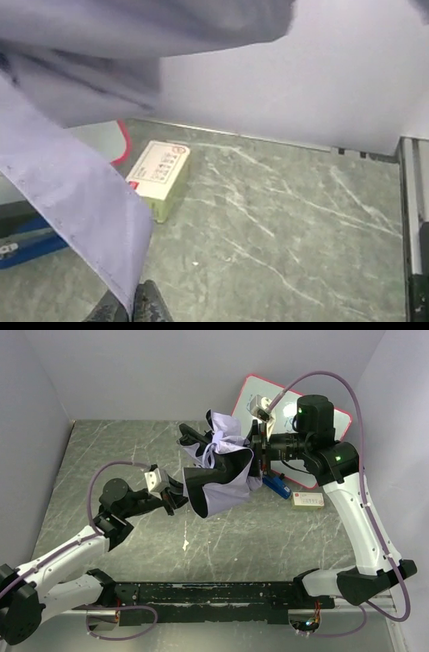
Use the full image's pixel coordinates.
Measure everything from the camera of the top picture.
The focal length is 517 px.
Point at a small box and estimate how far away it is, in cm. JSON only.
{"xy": [159, 170], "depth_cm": 61.0}
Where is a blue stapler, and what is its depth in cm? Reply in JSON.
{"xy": [24, 243], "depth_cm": 54.4}
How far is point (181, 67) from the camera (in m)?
0.741
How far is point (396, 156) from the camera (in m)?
0.712
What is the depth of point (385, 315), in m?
0.491
